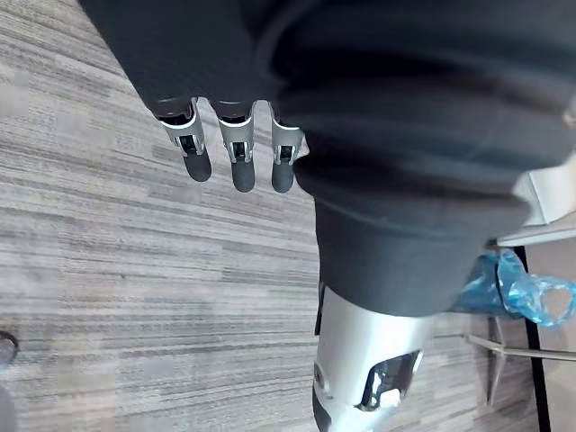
1. For this image, determine the depth of the blue bag. Not visible? Then just say 'n/a'.
87.8 cm
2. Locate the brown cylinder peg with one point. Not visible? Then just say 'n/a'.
n/a
3. quick q: the surface at (462, 355) farther from cam than the surface at (385, 334)? Reply YES or NO.
YES
